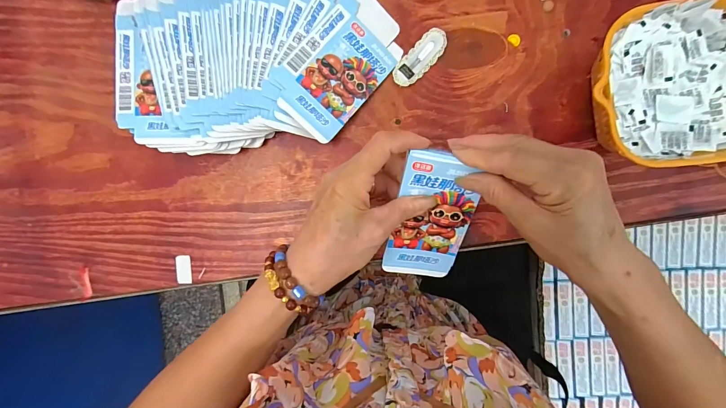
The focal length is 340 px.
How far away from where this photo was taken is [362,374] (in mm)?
233

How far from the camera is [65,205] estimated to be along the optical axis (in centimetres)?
39.6

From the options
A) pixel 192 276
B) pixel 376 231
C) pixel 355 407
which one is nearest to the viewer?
pixel 355 407

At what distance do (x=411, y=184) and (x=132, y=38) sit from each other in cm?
31.7

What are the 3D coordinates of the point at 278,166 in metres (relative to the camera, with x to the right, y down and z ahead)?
(-0.093, -0.042, 0.372)

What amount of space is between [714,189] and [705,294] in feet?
0.883

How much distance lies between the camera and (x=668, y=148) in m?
0.304

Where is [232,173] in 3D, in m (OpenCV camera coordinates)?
(-0.146, -0.034, 0.377)

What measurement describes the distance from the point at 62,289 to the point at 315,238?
0.369 meters

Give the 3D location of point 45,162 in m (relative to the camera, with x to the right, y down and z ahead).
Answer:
(-0.368, -0.048, 0.389)

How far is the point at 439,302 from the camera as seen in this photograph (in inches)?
15.87

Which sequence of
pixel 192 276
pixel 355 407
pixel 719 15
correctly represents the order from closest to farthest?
pixel 355 407, pixel 719 15, pixel 192 276

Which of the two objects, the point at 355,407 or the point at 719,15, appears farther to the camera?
the point at 719,15

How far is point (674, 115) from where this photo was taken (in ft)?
0.993

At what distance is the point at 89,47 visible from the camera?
0.385 metres

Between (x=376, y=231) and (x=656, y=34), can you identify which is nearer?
(x=376, y=231)

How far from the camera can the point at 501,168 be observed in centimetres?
22.8

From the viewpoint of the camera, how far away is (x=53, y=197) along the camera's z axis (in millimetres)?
396

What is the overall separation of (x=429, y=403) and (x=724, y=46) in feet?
1.298

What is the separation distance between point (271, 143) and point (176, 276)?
7.38 inches

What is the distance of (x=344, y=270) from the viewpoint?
9.83 inches

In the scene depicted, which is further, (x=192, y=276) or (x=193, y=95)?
(x=192, y=276)

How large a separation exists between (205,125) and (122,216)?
165 millimetres
